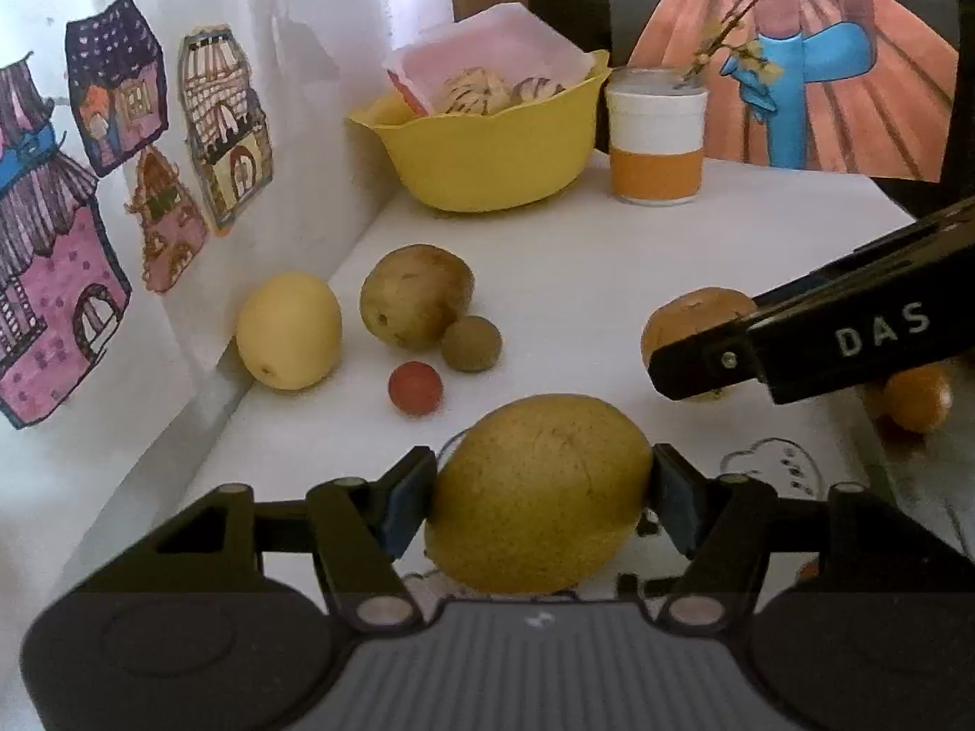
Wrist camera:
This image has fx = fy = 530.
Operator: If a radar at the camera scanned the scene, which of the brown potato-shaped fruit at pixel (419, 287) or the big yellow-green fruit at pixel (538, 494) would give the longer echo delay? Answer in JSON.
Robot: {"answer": "the brown potato-shaped fruit"}
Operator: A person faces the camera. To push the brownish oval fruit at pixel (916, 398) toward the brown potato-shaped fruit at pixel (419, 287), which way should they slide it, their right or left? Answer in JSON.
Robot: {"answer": "right"}
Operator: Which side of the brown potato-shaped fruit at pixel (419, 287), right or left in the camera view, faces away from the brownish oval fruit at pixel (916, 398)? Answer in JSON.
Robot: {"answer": "left"}
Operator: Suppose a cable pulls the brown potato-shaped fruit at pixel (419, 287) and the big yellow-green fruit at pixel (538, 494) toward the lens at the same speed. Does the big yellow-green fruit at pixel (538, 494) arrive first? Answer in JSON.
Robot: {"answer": "yes"}
